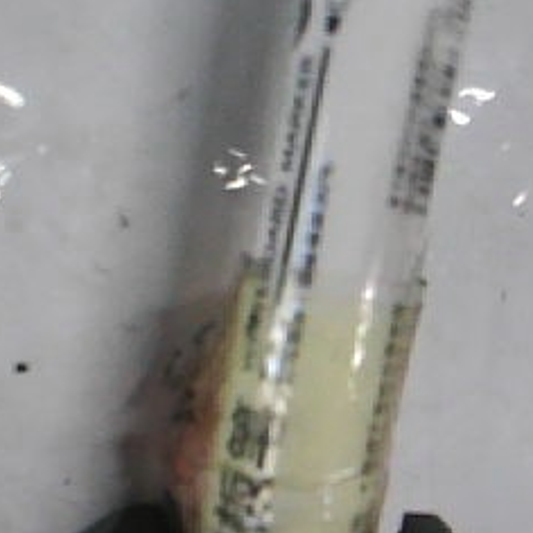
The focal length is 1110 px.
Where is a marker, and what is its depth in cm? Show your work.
Location: (278, 470)
Opposite edges: (229, 298), (410, 341)
Size in the image = sqrt((410 - 229)^2 + (341 - 298)^2) = 186 px
Real size ≈ 1.7 cm
Distance from the camera = focal length * real size / size in the image = 1110 * 1.7 / 186 = 10.1 cm
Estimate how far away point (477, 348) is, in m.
0.153
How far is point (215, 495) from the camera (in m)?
0.099
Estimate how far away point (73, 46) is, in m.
0.111
